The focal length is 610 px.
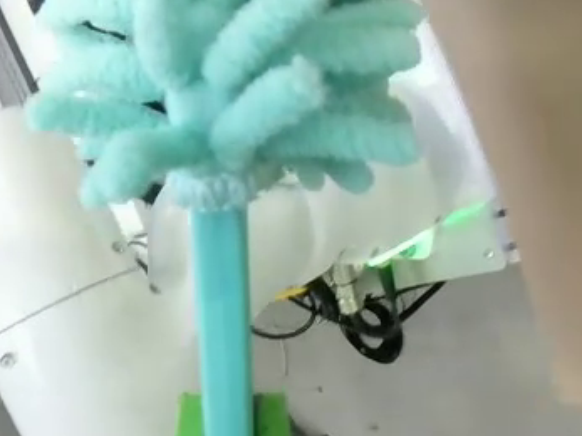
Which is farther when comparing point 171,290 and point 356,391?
point 356,391

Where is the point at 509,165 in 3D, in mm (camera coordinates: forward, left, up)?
(336, -126, 32)

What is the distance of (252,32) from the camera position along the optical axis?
0.089 meters

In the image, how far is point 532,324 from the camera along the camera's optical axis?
4.252ft

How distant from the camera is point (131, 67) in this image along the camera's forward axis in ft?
0.315

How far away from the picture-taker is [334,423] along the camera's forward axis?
199.6cm

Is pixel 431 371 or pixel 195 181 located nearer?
pixel 195 181

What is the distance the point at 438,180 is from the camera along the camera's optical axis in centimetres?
50.6

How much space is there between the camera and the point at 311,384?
2022mm

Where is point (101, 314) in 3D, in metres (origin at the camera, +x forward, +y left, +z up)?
(0.315, 0.102, -0.051)

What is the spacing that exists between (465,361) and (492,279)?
0.260 m

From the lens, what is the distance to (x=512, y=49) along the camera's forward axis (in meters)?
0.310

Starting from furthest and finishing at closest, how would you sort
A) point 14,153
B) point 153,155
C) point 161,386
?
point 161,386
point 14,153
point 153,155

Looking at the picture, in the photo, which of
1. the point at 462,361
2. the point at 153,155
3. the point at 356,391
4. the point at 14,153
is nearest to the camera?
the point at 153,155

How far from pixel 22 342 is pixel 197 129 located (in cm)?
25.5

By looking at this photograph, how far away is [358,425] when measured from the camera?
6.231ft

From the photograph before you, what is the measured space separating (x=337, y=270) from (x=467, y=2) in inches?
12.36

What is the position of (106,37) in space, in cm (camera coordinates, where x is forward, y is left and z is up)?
(9.9, 3.1, 3.2)

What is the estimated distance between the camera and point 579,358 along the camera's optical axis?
337mm

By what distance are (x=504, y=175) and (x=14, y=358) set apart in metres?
0.296

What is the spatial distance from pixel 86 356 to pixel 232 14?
26.1 cm

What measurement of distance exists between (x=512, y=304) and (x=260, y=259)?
3.565 ft

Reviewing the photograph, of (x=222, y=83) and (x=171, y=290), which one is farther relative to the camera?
(x=171, y=290)
